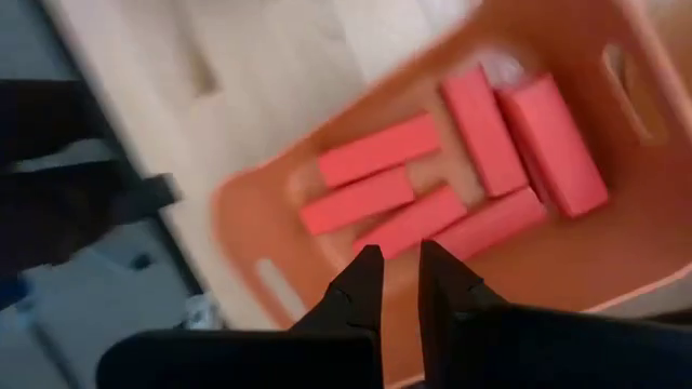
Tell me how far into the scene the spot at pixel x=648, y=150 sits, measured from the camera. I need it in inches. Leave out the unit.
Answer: 6.6
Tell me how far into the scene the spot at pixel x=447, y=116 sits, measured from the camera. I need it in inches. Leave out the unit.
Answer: 8.7
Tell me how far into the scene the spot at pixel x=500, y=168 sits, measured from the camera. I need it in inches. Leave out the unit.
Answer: 8.2
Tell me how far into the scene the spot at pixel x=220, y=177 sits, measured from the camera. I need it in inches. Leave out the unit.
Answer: 10.5
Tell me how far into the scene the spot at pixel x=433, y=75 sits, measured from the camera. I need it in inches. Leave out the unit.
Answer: 8.5
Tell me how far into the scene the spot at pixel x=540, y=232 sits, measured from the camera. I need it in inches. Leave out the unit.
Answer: 8.4
